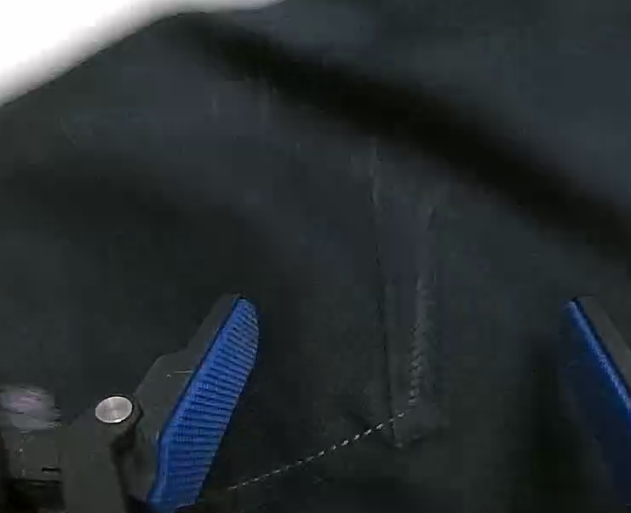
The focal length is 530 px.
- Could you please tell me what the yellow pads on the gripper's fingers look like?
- The pads are blue, with ridges.
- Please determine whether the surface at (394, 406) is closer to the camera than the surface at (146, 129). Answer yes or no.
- Yes
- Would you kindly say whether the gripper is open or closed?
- Open
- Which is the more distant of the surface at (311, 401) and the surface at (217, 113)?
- The surface at (217, 113)
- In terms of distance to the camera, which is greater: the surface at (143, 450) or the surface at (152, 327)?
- The surface at (152, 327)
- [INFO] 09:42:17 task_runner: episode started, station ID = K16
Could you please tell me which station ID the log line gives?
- The station ID in the log line is K16.
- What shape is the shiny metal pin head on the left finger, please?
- Round
